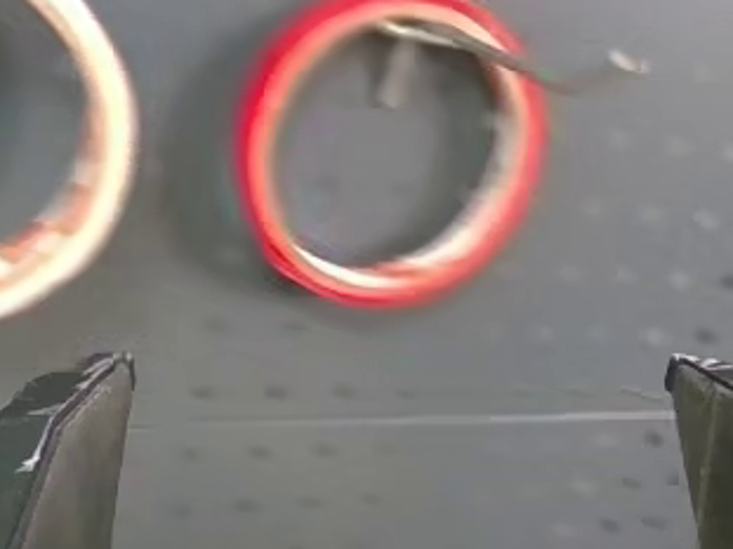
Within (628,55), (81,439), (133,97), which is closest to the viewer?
(81,439)

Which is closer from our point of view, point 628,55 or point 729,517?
point 729,517

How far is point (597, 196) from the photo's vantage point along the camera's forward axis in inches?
12.48

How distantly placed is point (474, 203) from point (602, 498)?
0.166 meters

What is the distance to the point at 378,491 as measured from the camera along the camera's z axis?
34.5cm

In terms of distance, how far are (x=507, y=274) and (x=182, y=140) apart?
0.123 meters

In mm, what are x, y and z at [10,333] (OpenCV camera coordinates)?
(-101, 17, 261)

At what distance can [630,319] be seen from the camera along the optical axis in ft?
1.148

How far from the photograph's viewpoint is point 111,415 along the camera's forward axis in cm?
11.3

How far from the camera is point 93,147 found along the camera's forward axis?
214 mm

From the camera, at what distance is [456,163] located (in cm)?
29.0

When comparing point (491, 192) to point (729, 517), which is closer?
point (729, 517)

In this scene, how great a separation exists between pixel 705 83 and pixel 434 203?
0.325ft

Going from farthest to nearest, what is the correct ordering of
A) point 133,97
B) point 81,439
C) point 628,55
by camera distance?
1. point 628,55
2. point 133,97
3. point 81,439

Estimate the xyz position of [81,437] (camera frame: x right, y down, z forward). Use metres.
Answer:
(-0.031, 0.018, 0.101)

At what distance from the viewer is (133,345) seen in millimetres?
277

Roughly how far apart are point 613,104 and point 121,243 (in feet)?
0.521

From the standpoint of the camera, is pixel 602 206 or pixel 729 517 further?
pixel 602 206

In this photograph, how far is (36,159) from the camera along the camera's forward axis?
24.2 cm

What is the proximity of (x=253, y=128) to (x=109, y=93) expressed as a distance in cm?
4.8

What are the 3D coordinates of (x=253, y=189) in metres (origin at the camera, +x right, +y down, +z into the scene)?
(-0.030, -0.023, 0.252)

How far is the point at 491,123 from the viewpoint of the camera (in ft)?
0.941

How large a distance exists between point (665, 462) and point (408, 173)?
0.644 ft
